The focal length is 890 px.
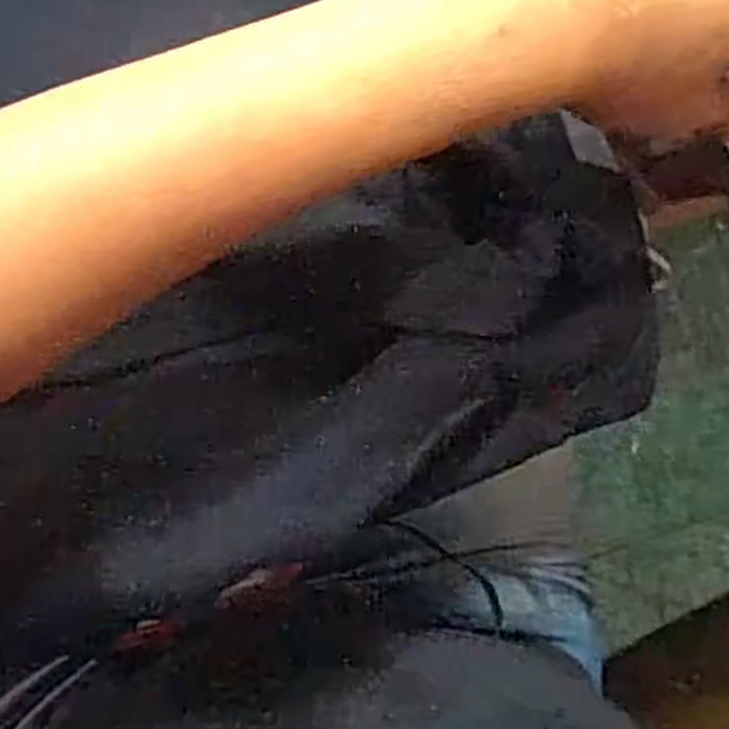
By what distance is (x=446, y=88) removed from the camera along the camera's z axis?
0.23 m

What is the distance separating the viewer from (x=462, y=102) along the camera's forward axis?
23.4 cm

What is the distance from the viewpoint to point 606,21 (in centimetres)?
24.7

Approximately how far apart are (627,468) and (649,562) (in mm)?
123

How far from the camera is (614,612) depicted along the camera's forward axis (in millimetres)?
1273

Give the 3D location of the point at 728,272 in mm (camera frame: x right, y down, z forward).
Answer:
(515, -141, 1337)

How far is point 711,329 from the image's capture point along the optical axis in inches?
51.89

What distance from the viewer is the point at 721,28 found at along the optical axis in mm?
269

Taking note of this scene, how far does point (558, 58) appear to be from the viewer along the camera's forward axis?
0.24 meters

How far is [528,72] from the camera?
0.24m

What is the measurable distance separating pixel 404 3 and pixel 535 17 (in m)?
0.04

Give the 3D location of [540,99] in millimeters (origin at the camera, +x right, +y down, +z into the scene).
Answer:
(49, -75, 247)

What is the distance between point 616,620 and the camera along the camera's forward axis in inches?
50.16

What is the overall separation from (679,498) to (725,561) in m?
0.09

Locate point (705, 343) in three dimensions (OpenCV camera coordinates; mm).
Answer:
(471, -40, 1318)
